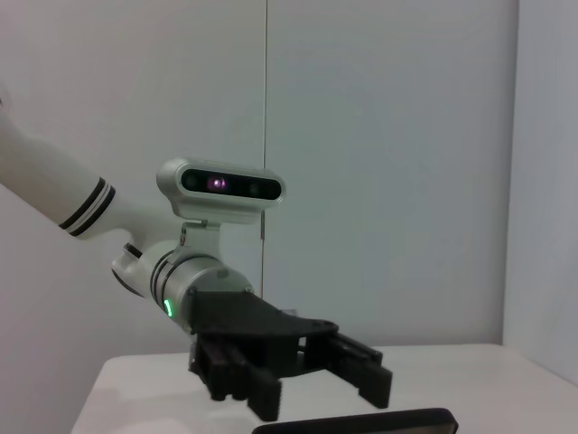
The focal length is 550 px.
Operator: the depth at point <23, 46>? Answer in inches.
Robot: 27.8 inches
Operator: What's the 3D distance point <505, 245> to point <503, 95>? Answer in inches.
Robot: 8.8 inches
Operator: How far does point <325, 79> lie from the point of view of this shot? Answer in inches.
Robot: 30.2 inches
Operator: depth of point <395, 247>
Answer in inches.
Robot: 32.0 inches
